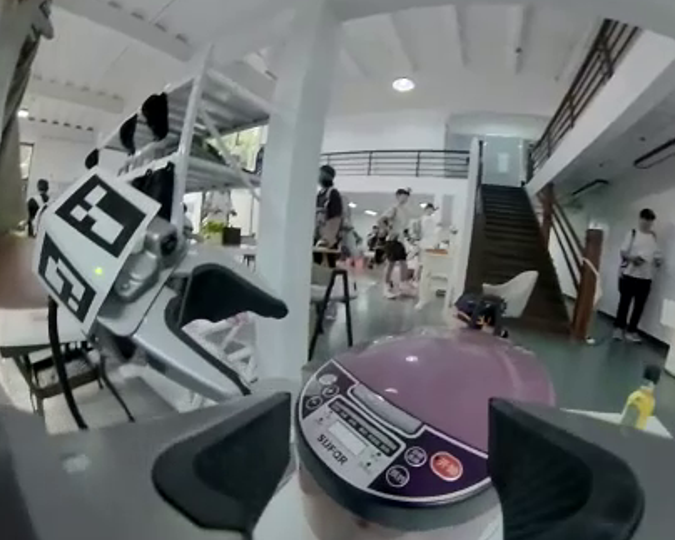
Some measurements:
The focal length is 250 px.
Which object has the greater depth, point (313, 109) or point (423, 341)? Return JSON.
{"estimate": "point (313, 109)"}
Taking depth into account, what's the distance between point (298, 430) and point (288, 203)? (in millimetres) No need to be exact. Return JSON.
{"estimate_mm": 1199}
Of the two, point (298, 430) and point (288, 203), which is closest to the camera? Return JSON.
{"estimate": "point (298, 430)"}
